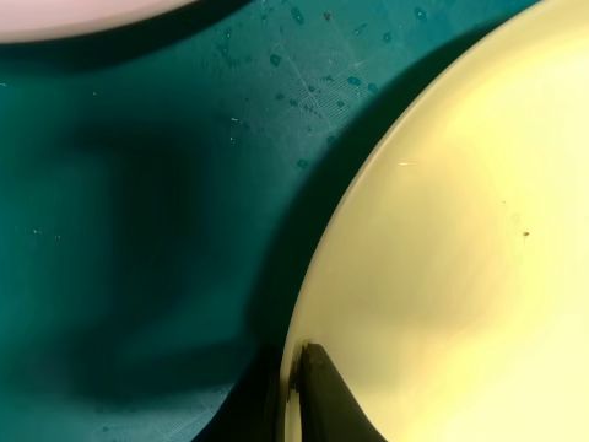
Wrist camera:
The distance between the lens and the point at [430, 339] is 4.0 inches.
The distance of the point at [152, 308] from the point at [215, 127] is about 1.7 inches.
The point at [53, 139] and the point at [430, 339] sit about 3.9 inches from each other.
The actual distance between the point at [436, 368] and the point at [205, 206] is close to 2.8 inches.
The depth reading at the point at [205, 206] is 3.5 inches.
